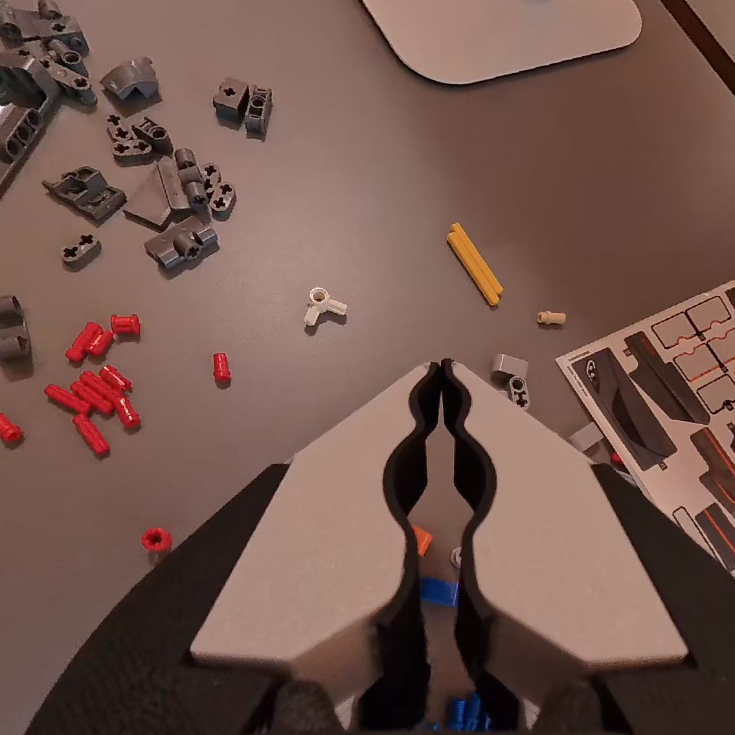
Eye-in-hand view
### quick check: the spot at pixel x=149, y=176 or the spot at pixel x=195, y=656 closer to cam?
The spot at pixel x=195, y=656.

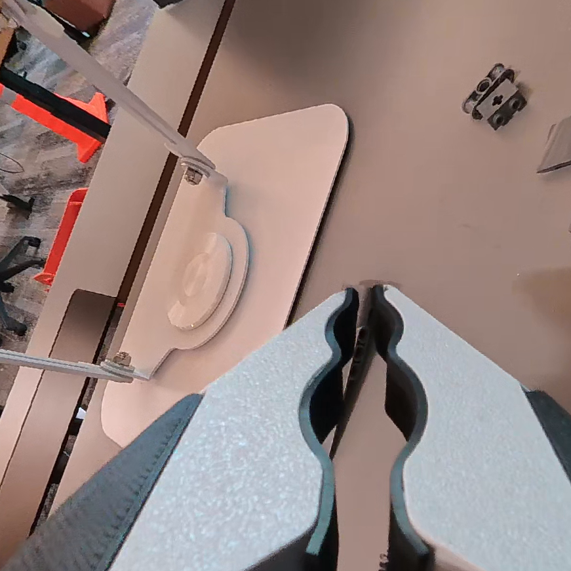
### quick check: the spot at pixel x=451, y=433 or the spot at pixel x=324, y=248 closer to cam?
The spot at pixel x=451, y=433.

